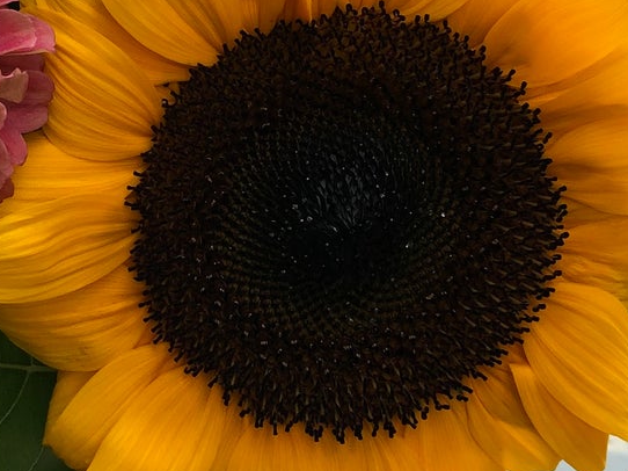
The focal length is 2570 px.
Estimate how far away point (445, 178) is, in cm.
37.0
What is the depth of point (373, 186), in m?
0.37
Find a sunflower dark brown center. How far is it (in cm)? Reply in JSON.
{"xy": [344, 219], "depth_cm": 37.0}
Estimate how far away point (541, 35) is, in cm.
36.3
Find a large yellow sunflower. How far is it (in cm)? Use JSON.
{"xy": [347, 196], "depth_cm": 36.9}
